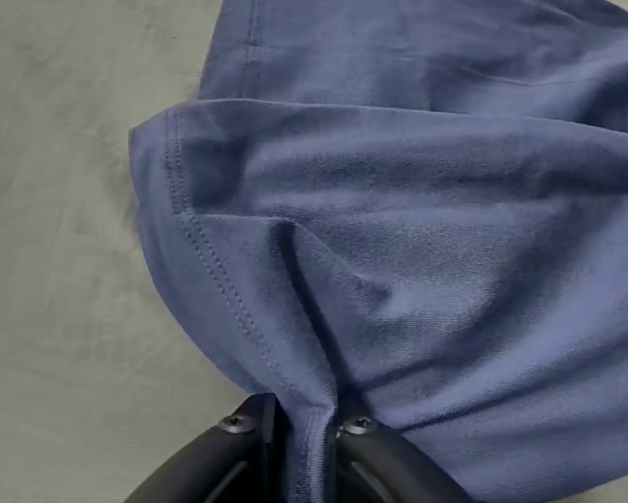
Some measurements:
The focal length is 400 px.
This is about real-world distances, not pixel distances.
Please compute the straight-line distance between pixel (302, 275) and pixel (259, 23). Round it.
Approximately 13 centimeters

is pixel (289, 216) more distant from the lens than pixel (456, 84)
No

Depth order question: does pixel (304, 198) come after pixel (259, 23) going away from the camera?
No

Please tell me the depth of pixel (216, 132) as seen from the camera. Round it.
Approximately 13 centimeters

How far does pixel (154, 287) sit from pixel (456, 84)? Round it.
Approximately 15 centimeters

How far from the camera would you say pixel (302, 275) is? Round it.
Approximately 11 centimeters

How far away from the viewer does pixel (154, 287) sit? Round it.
Approximately 12 centimeters

